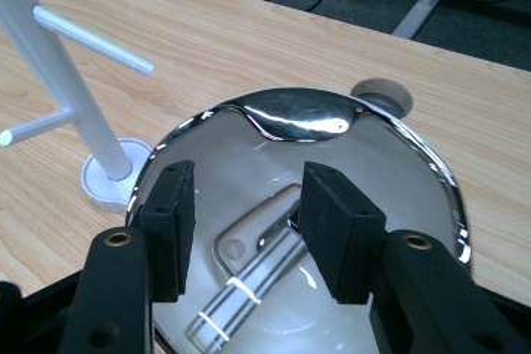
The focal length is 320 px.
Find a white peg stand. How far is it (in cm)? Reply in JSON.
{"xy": [68, 96], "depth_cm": 16.9}
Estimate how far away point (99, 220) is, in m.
0.237
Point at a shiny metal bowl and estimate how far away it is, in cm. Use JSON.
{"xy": [307, 109], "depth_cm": 11.8}
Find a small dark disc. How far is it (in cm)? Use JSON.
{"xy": [382, 95], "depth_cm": 27.2}
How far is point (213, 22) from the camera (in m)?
0.348
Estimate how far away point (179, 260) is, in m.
0.079
